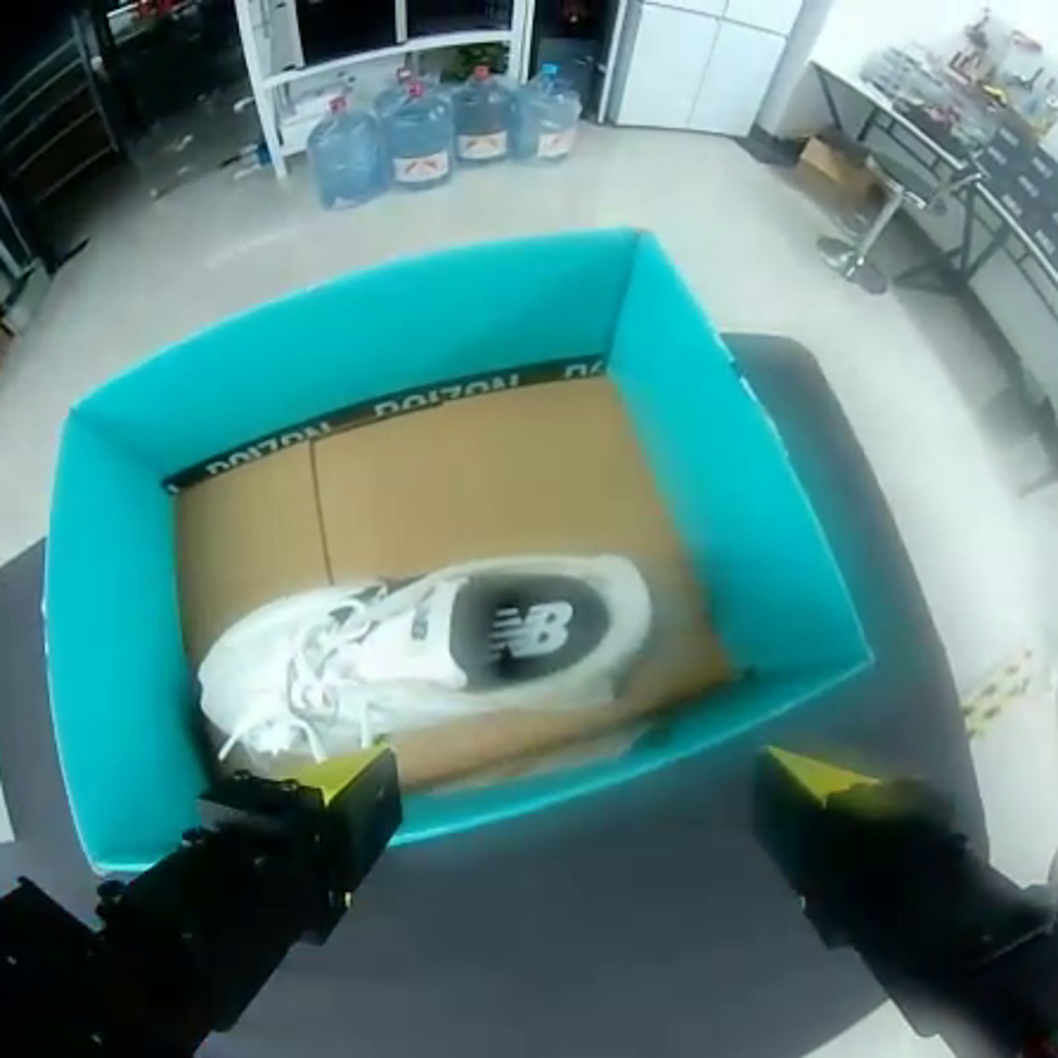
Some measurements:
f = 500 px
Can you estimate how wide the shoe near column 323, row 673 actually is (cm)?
7.1 cm
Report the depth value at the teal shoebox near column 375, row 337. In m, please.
0.280 m
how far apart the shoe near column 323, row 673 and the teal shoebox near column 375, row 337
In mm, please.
211 mm
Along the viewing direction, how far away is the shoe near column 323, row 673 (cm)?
23.4 cm
